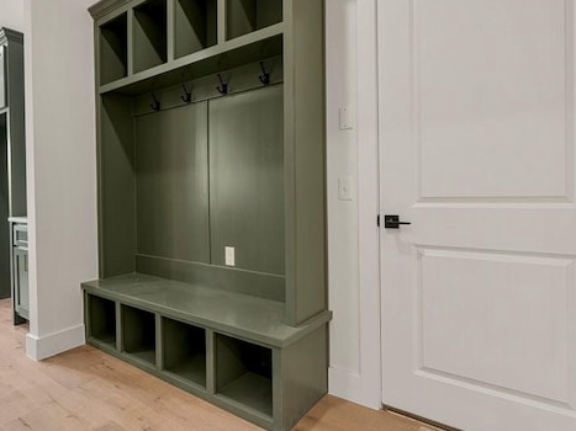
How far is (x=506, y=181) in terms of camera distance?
1.62 metres

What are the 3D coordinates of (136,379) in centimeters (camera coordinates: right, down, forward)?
(-88, 95, 219)

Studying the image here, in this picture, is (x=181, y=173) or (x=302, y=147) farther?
(x=181, y=173)

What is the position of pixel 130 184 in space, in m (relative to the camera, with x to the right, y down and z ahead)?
(-1.23, -0.25, 2.87)

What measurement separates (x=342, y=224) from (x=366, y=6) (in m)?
1.08

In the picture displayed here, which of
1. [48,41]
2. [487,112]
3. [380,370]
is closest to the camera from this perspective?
[487,112]

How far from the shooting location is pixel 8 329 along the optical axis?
9.77 feet

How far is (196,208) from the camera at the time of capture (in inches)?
100

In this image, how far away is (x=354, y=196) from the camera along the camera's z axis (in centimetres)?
195

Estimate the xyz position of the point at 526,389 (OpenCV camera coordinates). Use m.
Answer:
(0.95, 0.70, 1.65)

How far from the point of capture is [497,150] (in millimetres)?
1625

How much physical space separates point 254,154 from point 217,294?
888 millimetres

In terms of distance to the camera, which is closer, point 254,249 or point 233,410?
point 233,410

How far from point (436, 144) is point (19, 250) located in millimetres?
3091

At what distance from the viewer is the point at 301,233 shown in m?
1.84

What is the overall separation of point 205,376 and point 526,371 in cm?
154

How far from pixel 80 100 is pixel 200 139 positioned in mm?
963

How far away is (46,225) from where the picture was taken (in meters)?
2.44

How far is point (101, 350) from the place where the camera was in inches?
101

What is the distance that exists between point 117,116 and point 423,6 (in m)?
2.17

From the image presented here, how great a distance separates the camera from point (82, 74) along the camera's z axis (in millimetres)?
2602

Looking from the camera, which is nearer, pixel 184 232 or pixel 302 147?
pixel 302 147

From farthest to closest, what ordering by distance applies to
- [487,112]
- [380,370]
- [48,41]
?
[48,41] > [380,370] > [487,112]
